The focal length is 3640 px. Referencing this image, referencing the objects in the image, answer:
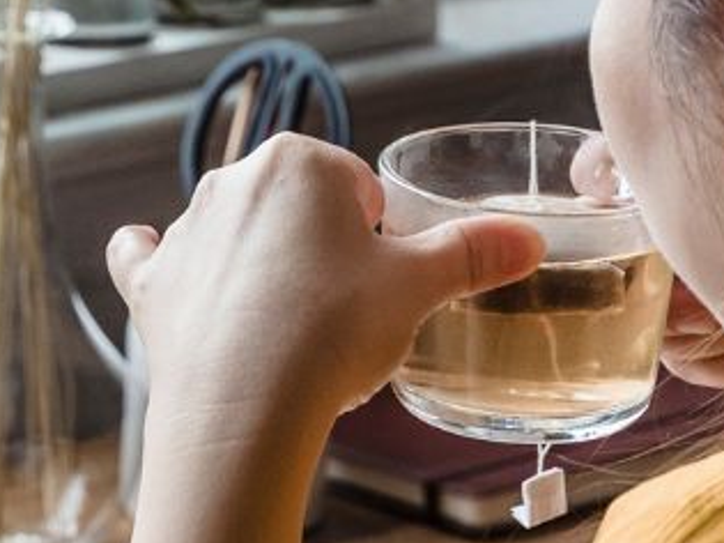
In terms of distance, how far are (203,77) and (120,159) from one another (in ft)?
0.32

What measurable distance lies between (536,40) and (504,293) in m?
0.84

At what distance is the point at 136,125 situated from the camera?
1.73 metres

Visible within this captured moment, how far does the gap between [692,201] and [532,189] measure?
201 mm

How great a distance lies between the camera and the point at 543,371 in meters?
1.08

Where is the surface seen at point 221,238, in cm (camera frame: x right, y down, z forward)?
(-4, -1, 100)

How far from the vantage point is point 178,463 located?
965 millimetres

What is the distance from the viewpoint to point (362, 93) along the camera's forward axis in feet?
5.90

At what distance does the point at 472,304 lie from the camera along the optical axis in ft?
3.49

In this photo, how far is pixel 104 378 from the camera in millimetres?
1659

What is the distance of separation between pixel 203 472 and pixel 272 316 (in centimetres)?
5

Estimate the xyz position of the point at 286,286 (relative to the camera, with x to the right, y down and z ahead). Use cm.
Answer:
(-2, 0, 97)

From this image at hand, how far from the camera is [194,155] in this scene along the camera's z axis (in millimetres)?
1591

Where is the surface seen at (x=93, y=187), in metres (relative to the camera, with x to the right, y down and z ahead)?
(-0.13, -0.04, 1.73)

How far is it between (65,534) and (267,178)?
1.94 feet

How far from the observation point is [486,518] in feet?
5.11

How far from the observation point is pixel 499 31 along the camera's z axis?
1913mm
